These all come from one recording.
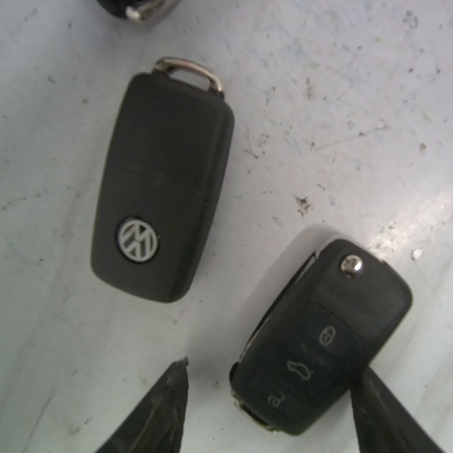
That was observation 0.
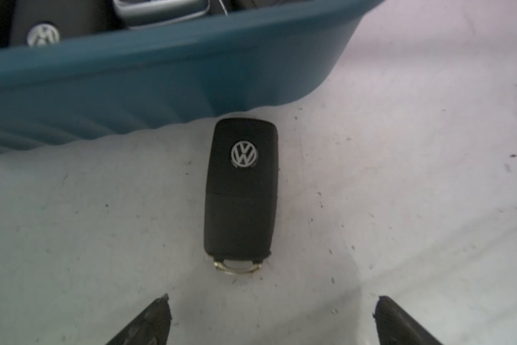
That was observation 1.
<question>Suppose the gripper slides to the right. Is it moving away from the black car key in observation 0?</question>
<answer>yes</answer>
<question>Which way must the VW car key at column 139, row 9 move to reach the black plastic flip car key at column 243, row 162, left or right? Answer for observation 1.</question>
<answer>right</answer>
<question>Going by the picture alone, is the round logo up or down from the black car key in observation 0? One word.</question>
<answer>down</answer>
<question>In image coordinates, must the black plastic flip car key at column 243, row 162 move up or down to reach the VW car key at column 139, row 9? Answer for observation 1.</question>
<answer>up</answer>
